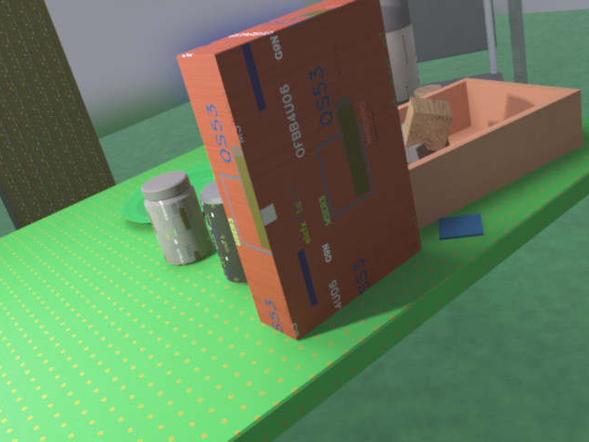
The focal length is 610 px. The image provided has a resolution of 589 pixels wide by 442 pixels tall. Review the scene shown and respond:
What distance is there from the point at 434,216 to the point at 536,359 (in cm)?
112.1

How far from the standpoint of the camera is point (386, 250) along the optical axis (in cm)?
63.1

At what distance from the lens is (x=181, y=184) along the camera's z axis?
0.732 metres

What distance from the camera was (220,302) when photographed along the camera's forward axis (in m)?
0.669

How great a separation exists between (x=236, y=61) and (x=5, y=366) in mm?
430

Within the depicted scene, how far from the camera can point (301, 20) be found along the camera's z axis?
0.507 meters

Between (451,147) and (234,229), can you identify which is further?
(451,147)

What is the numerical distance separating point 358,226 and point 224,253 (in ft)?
0.539

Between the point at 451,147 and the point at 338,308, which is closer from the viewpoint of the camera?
the point at 338,308

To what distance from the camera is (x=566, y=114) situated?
0.778 meters

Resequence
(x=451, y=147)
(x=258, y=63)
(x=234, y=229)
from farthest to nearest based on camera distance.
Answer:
(x=451, y=147)
(x=234, y=229)
(x=258, y=63)

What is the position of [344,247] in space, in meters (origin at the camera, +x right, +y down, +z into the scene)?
(0.048, 0.025, 0.590)

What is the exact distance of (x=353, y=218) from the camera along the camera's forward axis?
23.25 inches

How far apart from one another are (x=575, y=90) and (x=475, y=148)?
0.173 m

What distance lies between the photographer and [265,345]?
22.81 inches

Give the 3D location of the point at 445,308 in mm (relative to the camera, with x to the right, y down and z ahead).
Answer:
(478, 275, 1951)

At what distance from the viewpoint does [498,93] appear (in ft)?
2.901

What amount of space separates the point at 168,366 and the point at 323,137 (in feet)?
0.861

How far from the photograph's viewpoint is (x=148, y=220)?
894mm

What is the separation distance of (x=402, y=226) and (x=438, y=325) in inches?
52.04

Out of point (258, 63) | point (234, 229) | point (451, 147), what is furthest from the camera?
point (451, 147)

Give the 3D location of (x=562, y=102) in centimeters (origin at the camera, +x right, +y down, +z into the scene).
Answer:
(33.2, -14.7, 76.9)
